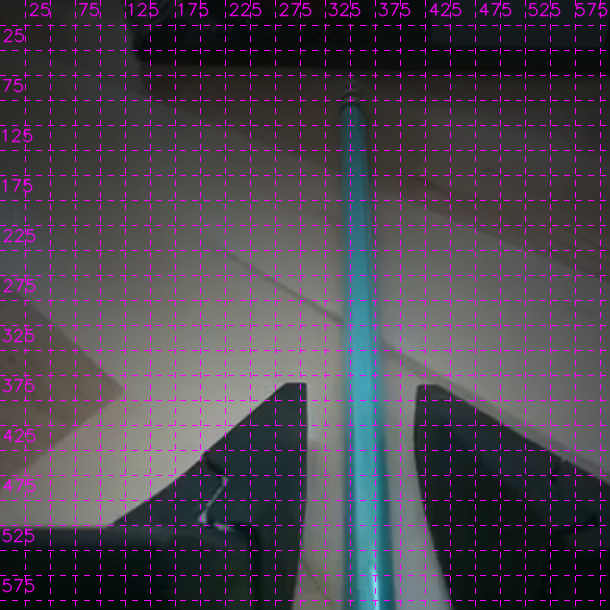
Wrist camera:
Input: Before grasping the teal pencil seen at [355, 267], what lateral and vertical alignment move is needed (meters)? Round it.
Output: left: 0.00 and up: 0.02
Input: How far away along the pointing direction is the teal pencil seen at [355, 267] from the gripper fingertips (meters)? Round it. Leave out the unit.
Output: 0.02
